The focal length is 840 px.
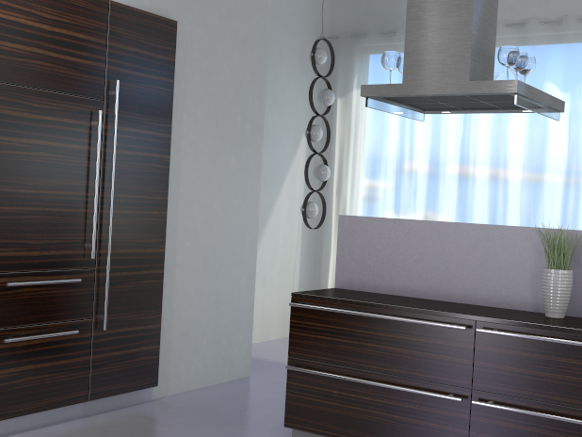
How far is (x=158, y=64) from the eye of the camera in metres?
5.35

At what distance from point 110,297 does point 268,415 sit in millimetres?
1245

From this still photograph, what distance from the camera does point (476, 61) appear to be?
4.76m

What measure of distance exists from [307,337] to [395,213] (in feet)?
12.0

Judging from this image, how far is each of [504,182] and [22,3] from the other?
183 inches

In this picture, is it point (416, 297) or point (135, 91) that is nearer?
point (416, 297)

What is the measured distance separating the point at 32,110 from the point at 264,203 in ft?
11.8

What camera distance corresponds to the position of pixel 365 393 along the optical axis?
174 inches

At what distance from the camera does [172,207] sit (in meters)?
5.62

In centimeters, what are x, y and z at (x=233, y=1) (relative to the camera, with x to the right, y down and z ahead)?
(-42, -156, 603)

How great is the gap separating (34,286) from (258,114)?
2.39 metres

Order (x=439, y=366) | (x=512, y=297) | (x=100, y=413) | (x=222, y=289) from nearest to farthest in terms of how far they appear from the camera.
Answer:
(x=439, y=366), (x=512, y=297), (x=100, y=413), (x=222, y=289)

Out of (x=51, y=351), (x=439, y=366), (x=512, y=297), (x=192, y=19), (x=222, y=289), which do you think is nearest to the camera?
(x=439, y=366)

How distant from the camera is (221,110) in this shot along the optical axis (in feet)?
19.7

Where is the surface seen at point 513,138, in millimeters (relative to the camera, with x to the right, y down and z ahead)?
(2012, -719, 7507)

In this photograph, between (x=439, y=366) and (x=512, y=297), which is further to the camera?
(x=512, y=297)

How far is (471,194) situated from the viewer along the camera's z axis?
7743 millimetres

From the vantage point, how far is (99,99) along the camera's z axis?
4.96m

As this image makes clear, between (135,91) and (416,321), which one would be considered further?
(135,91)

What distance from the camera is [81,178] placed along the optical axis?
4872 millimetres

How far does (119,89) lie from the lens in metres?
5.08

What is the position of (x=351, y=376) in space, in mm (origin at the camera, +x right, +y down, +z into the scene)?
(326, 847, 4479)

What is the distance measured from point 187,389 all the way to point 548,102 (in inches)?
121
